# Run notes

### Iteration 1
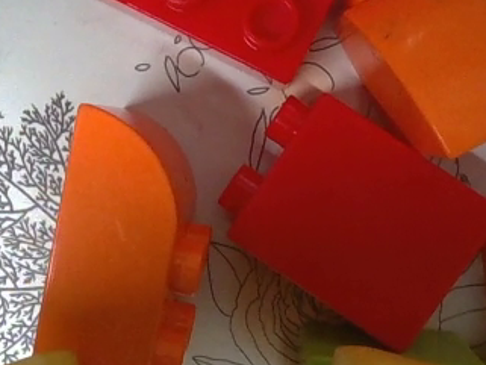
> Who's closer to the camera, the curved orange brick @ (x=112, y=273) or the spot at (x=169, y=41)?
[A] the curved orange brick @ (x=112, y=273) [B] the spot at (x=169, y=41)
[A]

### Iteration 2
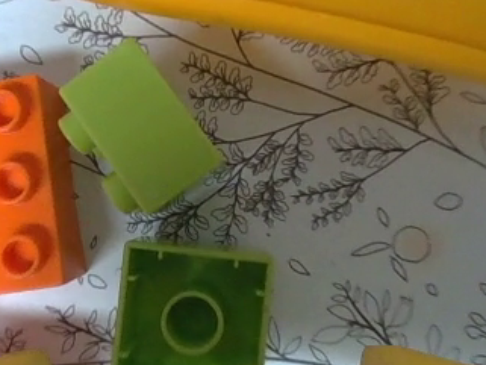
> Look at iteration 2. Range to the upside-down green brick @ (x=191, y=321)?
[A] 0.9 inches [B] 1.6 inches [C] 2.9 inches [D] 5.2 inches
[D]

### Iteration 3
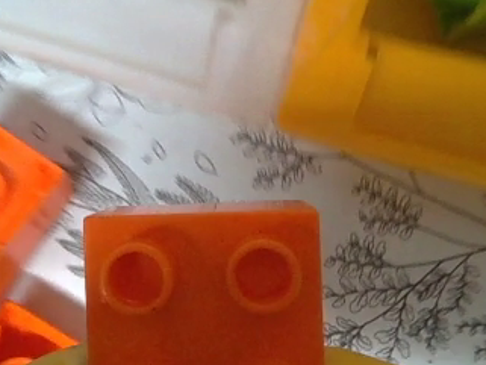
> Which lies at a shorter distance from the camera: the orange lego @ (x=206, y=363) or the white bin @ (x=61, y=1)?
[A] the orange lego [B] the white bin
[A]
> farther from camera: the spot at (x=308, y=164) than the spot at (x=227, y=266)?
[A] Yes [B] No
[A]
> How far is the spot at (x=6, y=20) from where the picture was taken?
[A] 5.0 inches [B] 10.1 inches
[A]
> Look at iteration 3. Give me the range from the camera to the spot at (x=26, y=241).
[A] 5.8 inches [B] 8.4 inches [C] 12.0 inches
[A]
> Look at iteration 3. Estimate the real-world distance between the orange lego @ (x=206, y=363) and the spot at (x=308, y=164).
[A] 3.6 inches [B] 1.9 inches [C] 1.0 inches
[A]
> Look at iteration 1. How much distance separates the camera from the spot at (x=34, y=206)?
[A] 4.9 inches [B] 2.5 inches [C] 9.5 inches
[A]
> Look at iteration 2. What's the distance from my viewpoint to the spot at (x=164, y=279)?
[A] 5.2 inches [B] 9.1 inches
[A]
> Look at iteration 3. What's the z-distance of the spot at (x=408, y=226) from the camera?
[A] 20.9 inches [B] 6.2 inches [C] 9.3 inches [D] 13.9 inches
[B]
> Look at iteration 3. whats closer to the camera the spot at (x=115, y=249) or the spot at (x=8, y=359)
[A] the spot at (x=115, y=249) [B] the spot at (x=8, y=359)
[A]
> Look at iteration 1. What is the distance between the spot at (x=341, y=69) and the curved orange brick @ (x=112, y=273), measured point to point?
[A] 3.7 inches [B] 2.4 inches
[B]
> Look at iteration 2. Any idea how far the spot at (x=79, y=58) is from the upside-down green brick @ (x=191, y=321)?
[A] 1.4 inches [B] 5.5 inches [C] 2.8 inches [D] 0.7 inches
[C]
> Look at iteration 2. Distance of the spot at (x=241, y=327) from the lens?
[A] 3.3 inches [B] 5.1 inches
[B]
